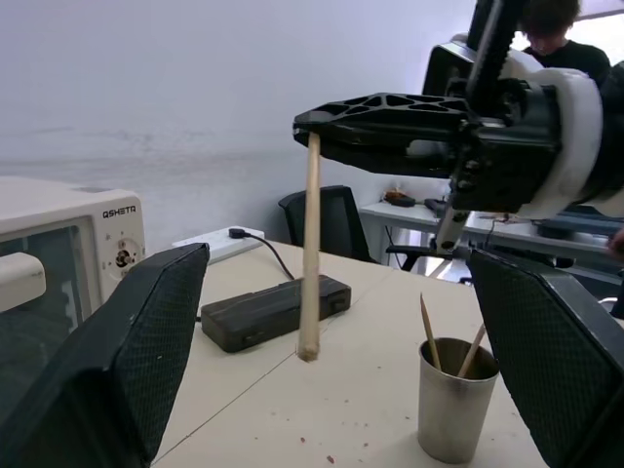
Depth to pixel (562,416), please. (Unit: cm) 6.6 cm
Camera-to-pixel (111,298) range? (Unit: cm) 6.8 cm
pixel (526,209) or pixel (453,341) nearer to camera pixel (526,209)
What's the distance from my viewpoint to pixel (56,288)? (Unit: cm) 27.0 cm
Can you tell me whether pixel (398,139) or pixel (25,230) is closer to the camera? pixel (398,139)
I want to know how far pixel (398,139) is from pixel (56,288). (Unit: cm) 25.7 cm
